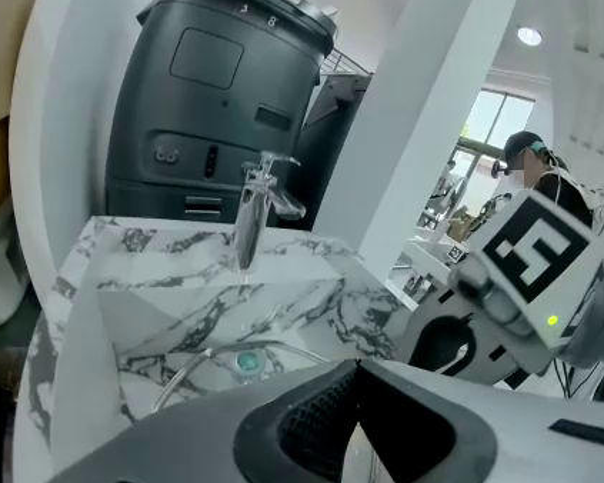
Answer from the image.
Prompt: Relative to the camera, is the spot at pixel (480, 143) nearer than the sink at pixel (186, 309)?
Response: no

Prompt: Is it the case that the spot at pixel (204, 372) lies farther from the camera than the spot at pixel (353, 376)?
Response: yes

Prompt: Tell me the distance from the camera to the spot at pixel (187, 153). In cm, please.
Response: 55.2 centimeters

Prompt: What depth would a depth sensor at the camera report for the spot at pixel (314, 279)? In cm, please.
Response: 38.0 centimeters

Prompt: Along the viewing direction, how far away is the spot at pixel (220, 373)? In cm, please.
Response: 30.2 centimeters

